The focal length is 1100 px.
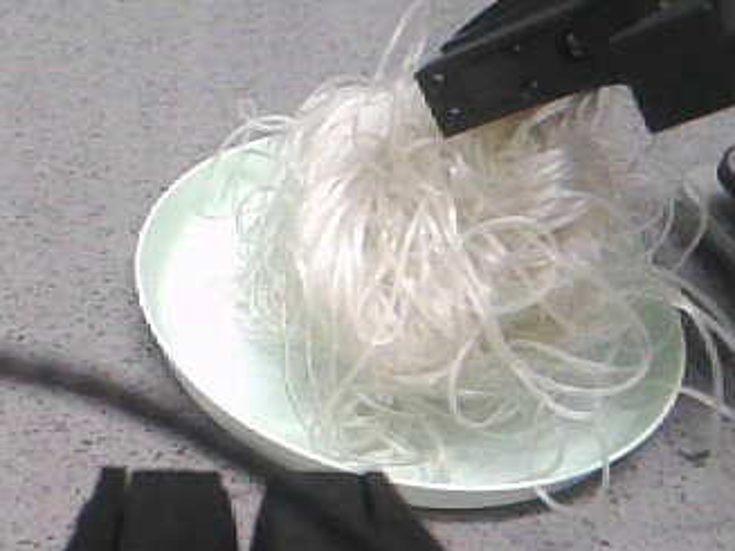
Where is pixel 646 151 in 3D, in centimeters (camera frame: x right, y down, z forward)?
(12.2, -5.5, 50.8)

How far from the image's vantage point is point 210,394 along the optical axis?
31.7 cm

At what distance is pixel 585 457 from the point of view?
333 mm

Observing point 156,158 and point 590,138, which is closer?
point 590,138

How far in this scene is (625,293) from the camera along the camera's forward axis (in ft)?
1.072

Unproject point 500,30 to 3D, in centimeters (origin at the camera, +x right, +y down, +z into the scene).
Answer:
(3.4, -6.4, 29.3)

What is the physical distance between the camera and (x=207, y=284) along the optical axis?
1.253 ft

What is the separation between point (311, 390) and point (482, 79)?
107 mm

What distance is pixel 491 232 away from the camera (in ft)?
1.043

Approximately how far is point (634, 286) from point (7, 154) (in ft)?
0.806

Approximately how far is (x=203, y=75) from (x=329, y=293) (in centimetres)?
21.7

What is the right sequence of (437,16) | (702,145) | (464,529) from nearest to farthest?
(464,529) < (702,145) < (437,16)

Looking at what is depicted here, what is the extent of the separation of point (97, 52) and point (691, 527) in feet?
1.072

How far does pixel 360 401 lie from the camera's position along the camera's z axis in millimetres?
331

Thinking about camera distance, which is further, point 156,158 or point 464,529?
point 156,158

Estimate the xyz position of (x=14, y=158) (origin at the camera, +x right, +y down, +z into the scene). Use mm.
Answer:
(-140, -47, 427)

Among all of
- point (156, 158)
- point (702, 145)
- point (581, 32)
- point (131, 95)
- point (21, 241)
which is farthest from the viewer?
point (702, 145)

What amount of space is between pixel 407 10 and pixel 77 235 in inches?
10.27

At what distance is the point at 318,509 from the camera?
0.103 m

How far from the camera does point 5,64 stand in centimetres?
48.2

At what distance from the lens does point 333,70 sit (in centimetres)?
52.5

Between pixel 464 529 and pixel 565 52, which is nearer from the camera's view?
pixel 565 52

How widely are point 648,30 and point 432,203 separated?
0.085 metres
